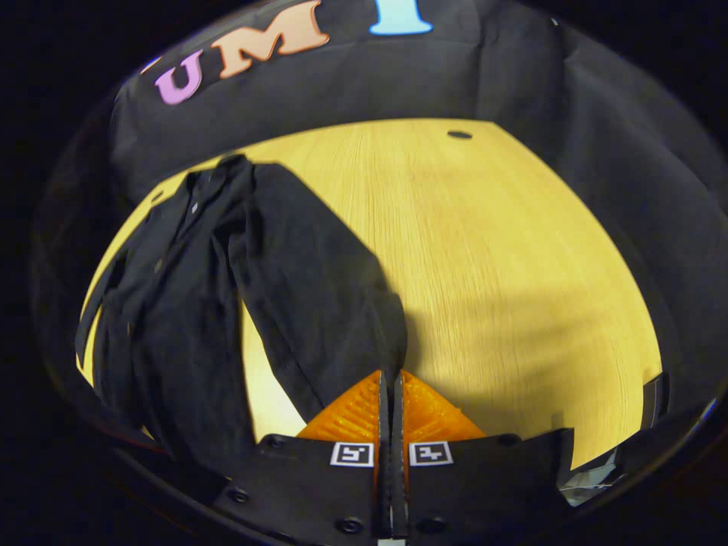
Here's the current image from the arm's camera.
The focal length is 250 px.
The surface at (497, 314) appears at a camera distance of 7.4 inches.
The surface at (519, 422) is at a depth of 5.1 inches.
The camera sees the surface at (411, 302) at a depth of 8.3 inches.
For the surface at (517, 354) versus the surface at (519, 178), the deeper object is the surface at (519, 178).
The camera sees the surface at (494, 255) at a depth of 8.9 inches.
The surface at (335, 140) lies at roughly 19.4 inches from the camera.
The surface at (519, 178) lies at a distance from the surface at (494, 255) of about 7.9 inches.
